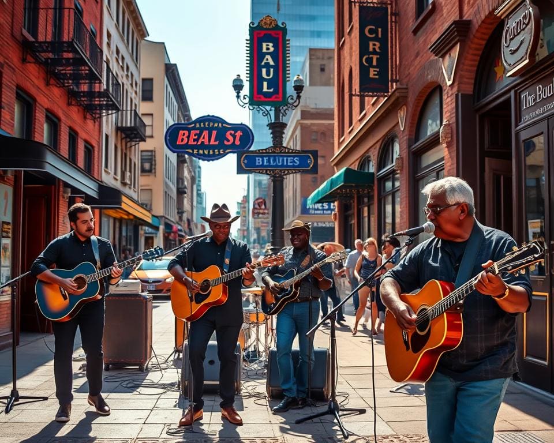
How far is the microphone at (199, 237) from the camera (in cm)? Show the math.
Opposite edges: (184, 241), (212, 232)
Physical span across the line of sight ~ 30.9 cm
Apparent span = sqrt((212 - 184)**2 + (241 - 232)**2) = 29 px
Focal length ~ 600 px
Depth = focal length * physical span / apparent span = 600 * 30.9 / 29 = 639.3 cm
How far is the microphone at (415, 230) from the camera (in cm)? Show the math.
Opposite edges: (389, 236), (431, 222)
Physical span across the line of sight ~ 35.2 cm
Apparent span = sqrt((431 - 389)**2 + (236 - 222)**2) = 44 px
Depth = focal length * physical span / apparent span = 600 * 35.2 / 44 = 480.0 cm
